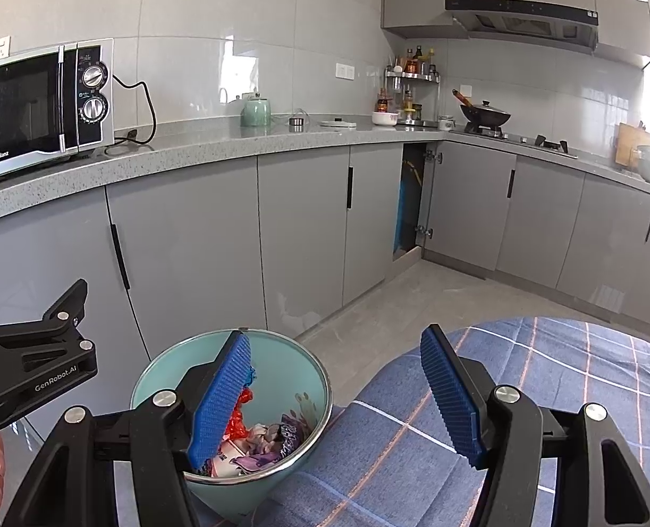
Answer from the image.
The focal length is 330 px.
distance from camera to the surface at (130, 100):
95 centimeters
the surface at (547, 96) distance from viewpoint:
158 centimeters
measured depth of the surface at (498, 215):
159 centimeters
